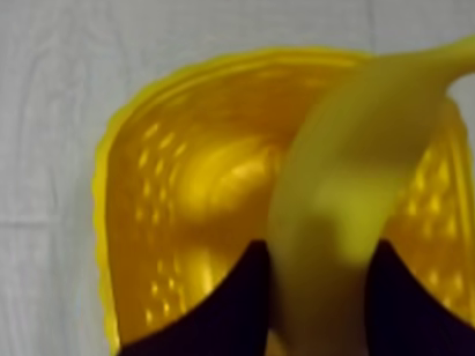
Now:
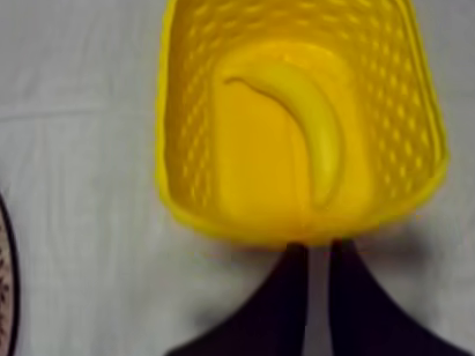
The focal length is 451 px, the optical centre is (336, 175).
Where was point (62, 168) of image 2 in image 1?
[15, 297]
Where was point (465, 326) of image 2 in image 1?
out of view
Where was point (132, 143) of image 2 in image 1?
[90, 274]
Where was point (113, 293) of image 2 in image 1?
out of view
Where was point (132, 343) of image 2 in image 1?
out of view
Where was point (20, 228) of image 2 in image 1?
out of view
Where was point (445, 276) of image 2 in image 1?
out of view
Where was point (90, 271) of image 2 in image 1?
out of view
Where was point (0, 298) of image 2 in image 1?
out of view
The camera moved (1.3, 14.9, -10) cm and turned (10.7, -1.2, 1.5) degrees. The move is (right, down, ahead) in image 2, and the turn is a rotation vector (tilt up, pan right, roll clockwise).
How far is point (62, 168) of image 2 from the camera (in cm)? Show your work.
In image 1: (15, 297)
Lens distortion: too large to triangulate
Estimated depth ≈ 34.3 cm
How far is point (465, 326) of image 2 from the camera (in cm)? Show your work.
In image 1: out of view, so can't triangulate
Estimated depth ≈ 34.8 cm
